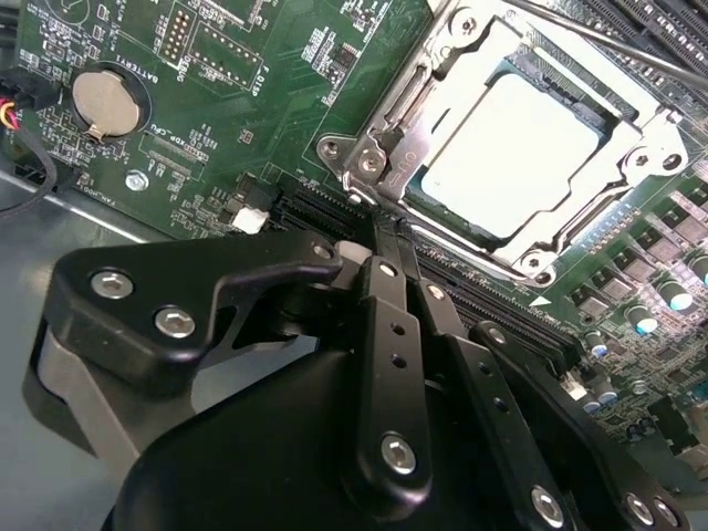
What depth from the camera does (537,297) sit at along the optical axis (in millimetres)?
174

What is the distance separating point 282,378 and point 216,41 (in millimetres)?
102

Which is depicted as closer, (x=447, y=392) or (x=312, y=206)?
(x=447, y=392)

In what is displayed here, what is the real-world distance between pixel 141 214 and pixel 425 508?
142 millimetres

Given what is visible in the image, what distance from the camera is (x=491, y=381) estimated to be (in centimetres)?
9.0

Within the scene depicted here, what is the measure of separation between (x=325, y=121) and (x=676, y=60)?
10.1 centimetres

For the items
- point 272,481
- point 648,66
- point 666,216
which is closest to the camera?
point 272,481

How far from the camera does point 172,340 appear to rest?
0.220 ft

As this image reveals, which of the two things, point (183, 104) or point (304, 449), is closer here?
point (304, 449)

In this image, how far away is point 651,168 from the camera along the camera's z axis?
13.7 centimetres

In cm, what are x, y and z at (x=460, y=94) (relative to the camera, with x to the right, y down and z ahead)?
(3.1, -4.8, 12.5)

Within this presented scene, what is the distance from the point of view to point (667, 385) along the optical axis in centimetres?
20.0

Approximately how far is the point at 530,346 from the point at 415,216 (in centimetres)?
8.1

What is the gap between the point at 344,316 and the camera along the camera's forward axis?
0.105 metres

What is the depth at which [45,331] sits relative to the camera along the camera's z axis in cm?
7.0

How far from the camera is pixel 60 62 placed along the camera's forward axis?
0.432 feet

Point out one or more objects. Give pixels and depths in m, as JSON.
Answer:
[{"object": "cpu cover", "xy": [389, 132], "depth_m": 0.134}, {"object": "coin battery", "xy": [108, 102], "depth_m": 0.132}, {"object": "thin lever rod", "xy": [620, 47], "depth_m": 0.119}]

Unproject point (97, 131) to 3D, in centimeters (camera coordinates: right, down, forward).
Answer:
(-8.0, -4.2, 13.7)
